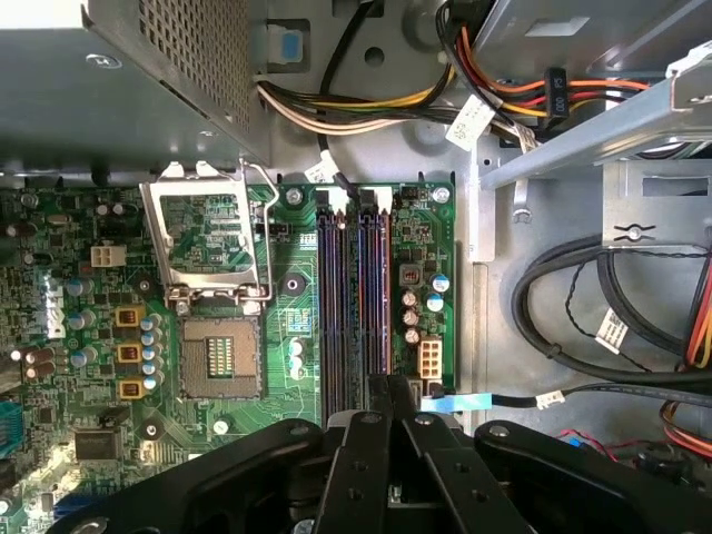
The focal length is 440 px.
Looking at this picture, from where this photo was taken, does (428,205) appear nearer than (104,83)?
No

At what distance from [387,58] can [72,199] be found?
17.2cm

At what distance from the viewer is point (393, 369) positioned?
0.22m

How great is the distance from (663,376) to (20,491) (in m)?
0.33

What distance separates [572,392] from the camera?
0.22 m

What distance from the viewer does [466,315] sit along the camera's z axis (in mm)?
231

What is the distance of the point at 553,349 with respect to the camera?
0.22m

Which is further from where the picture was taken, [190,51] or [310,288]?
[310,288]

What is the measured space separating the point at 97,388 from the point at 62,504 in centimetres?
6.5

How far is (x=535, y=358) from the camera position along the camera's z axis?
0.773 ft

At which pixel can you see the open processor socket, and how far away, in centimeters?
(219, 352), 22.1 centimeters

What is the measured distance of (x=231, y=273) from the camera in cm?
21.3

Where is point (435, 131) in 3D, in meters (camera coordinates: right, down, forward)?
(0.040, -0.072, 0.225)

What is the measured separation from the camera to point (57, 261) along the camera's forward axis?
218mm

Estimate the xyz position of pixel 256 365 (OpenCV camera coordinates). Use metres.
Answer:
(-0.050, 0.047, 0.220)

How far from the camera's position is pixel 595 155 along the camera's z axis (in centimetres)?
15.5

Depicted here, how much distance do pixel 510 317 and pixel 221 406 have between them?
15.8cm

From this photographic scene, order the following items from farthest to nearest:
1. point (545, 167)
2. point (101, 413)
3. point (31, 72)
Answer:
point (101, 413) > point (545, 167) > point (31, 72)
